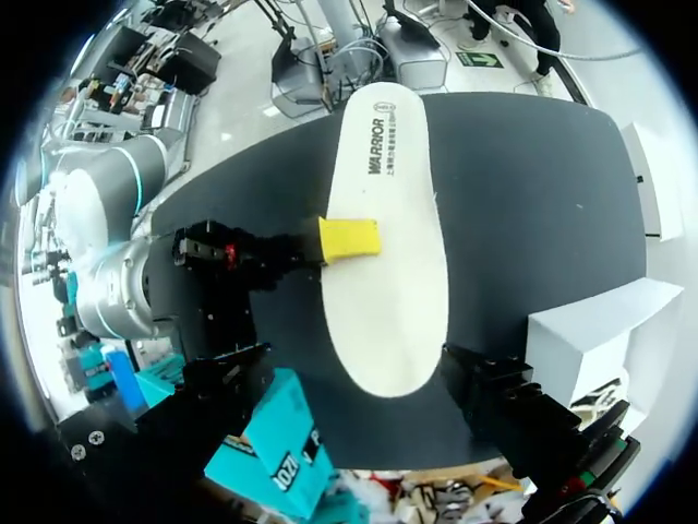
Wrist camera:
Q1. When you look at this photo, can you tell me which of the two, the spot at (540, 369) or the spot at (285, 318), is positioned farther away from the camera that took it?
A1. spot at (285, 318)

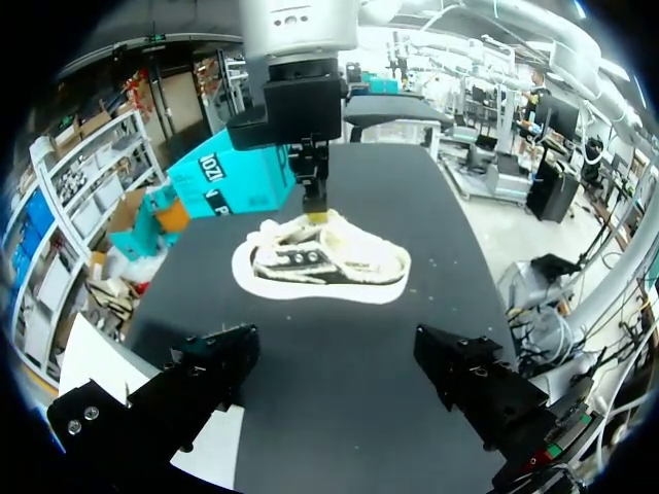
Q2. When you look at this photo, can you tell me which of the two, the spot at (402, 147) or the spot at (234, 186), is positioned farther away from the camera that took it?
A2. spot at (402, 147)

